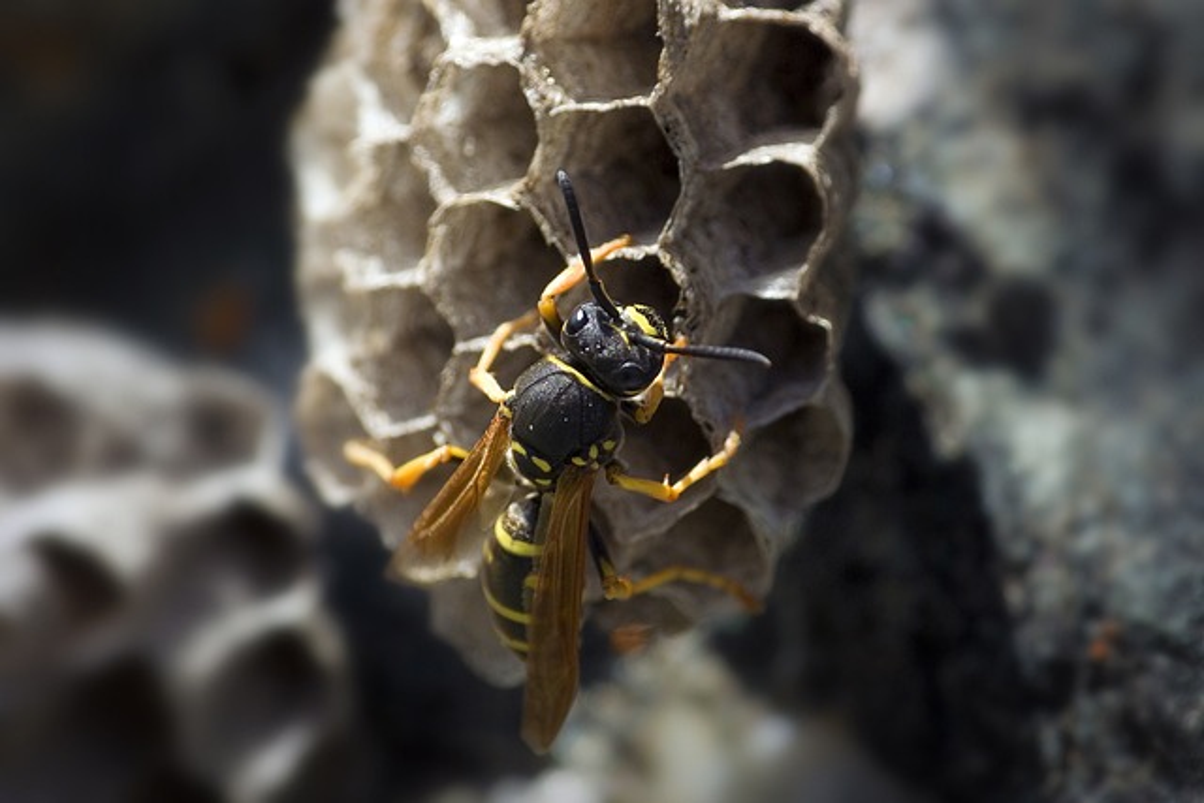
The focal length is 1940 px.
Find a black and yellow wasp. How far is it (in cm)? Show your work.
Pixel: (559, 476)
Edge pixels: (525, 736), (610, 245)
Apparent size = √((610 - 525)² + (736 - 245)²) = 498 px
Physical size ≈ 1.6 cm
Distance from the camera = focal length · physical size / apparent size = 1940 · 1.6 / 498 = 6.2 cm
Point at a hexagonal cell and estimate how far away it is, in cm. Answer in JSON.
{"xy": [749, 85], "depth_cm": 6.3}
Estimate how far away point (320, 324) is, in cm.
7.2
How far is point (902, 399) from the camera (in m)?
0.075
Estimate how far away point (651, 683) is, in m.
0.080
